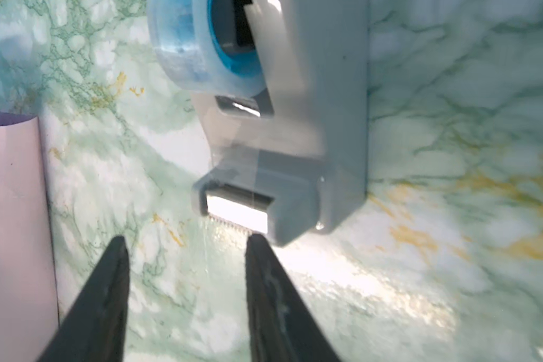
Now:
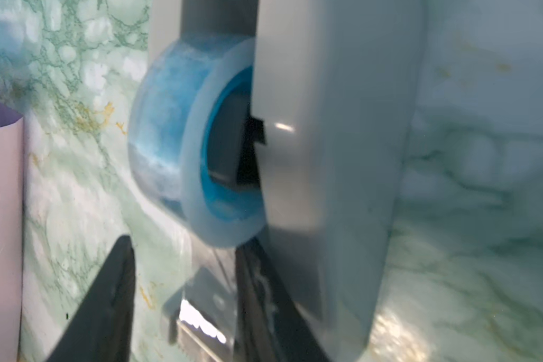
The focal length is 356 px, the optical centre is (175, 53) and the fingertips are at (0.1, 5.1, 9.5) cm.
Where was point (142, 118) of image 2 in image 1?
[158, 26]
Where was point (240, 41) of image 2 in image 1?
out of view
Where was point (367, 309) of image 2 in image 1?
[362, 164]
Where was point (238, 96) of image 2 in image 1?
out of view
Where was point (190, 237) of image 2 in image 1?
[211, 130]
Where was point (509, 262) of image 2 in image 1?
[458, 77]
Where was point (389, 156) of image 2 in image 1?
[356, 21]
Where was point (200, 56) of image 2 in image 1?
out of view
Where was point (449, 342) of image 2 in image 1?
[426, 163]
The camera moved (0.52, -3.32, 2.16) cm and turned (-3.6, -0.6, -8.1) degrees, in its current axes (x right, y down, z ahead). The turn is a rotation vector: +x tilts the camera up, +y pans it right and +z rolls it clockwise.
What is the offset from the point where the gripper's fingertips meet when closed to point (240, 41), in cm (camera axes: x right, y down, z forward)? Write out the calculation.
In image 1: out of view, so can't triangulate
Depth ≈ 7.6 cm
Right of the camera = (x - centre x) * depth / focal length = (240 - 175) * 7.6 / 356 = 1.4 cm
Down from the camera = (y - centre y) * depth / focal length = (41 - 53) * 7.6 / 356 = -0.3 cm
Offset = (right, down, depth) - fingertips = (1.4, -0.3, 7.6) - (0.1, 5.1, 9.5) = (1.3, -5.4, -1.9) cm
Would closing now pinch that exact spot? no
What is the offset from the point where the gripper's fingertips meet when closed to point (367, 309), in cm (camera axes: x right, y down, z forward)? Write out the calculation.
In image 1: (362, 164)
Lens distortion: small
Without the rotation = (362, 164) rotated by (3.6, 0.6, 8.1) degrees = (347, 165)
Disparity in y = 165 - 309 = -144 px
Pixels from centre = 165 - 53 = 112 px
Depth = (focal length * move down - pixels from centre * move ahead) / disparity = (356 * (-3.32) - 112 * 2.16) / (-144) = (-1181.92 - 241.92) / (-144) = -1423.84 / (-144) = 9.9 cm
Right of the camera ≈ 5.3 cm
Down from the camera ≈ 6.6 cm
Offset = (right, down, depth) - fingertips = (5.3, 6.6, 9.9) - (0.1, 5.1, 9.5) = (5.2, 1.5, 0.4) cm
Would closing now pinch that exact spot? no
